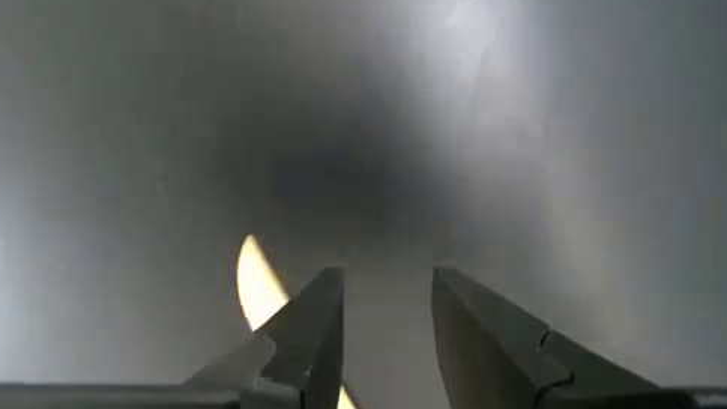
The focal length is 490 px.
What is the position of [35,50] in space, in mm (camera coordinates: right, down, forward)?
(-103, -48, 147)

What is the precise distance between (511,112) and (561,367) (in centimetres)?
9.8

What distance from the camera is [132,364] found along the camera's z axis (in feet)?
0.540

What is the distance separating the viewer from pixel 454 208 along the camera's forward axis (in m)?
0.152

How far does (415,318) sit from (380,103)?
0.069m

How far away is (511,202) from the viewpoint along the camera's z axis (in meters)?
0.151

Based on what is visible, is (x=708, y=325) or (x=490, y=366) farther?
(x=708, y=325)

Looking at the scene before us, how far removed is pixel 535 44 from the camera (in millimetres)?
143

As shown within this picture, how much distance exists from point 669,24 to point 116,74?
0.541 ft

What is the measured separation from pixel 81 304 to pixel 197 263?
44mm

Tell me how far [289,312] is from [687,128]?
0.436 ft

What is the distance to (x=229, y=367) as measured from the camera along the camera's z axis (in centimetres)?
6.0

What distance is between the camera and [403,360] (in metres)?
0.161

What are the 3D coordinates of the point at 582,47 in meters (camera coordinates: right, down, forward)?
(0.063, -0.046, 0.143)

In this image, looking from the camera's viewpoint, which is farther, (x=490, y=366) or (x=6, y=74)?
(x=6, y=74)

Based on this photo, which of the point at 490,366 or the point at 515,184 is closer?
the point at 490,366

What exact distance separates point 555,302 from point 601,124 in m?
0.057

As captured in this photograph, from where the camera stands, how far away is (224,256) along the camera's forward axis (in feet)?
0.514

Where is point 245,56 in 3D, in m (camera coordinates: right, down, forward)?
(-0.036, -0.045, 0.146)

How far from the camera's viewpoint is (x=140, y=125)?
0.150 meters

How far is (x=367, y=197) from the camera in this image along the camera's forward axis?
0.152 metres
